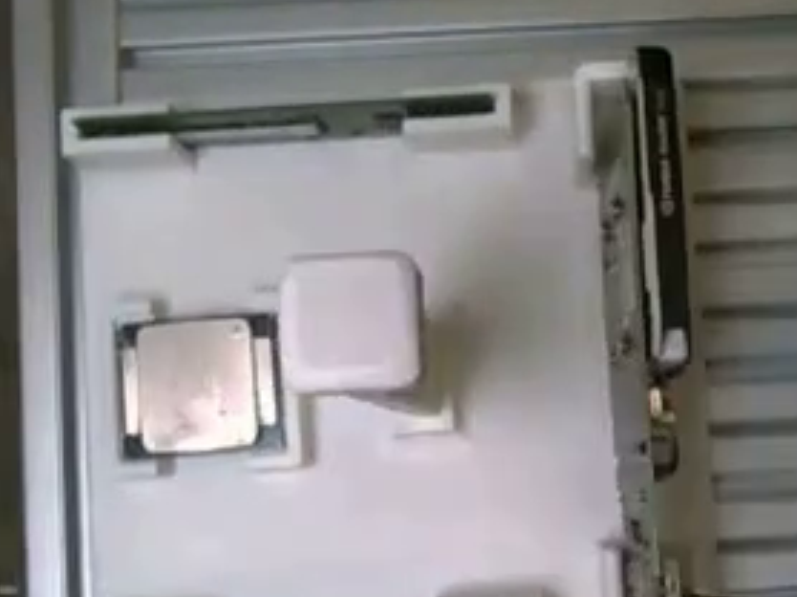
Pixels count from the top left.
Question: Advising a photographer using on-camera flash on two matching objects: which risks being underexposed, the white fixture or the white block located at 354,328?
[a] the white block
[b] the white fixture
Answer: b

Question: Sweeping upward from the bottom border of the picture, would the white block located at 354,328 be reached before the white fixture?
[a] no
[b] yes
Answer: a

Question: Would the white fixture lead if the white fixture and the white block located at 354,328 got reeled in toward the camera together?
[a] yes
[b] no
Answer: b

Question: If this shot were displayed unmirrored, unlike a selfie preview, is the white block located at 354,328 on the left or right of the upright black card located at 655,274?
[a] right
[b] left
Answer: b

Question: Ranking the objects by how close they appear to the image's bottom edge, closest first, does the upright black card located at 655,274 rank above the white fixture?
[a] yes
[b] no
Answer: b

Question: If a robot asked for the item further right, in the camera's view, chose wrongly, which did it take, the white block located at 354,328 or the square silver processor chip located at 199,391?
[a] the square silver processor chip
[b] the white block
Answer: a

